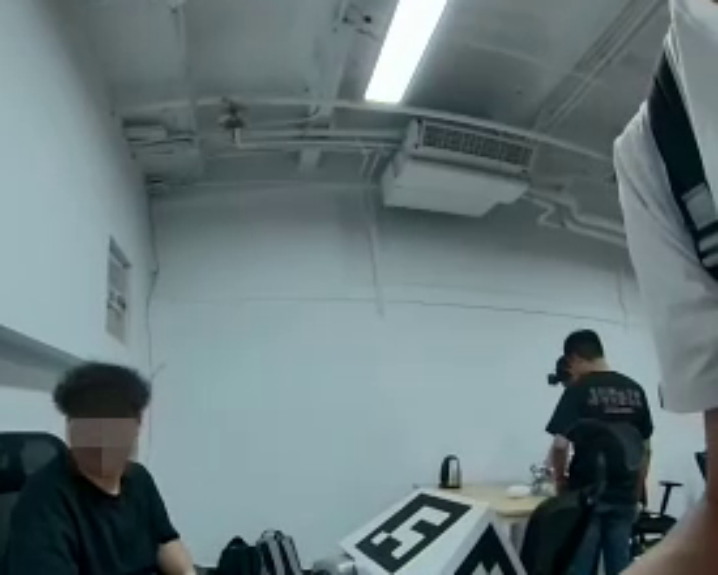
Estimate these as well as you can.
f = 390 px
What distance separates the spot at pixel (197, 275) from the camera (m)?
2.511 m
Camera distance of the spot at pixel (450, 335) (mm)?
2869 mm
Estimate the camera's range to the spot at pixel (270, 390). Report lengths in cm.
239.5 cm
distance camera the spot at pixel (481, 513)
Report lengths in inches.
6.7 in
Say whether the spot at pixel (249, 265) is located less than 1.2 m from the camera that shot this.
no
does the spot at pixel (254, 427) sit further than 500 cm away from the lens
no
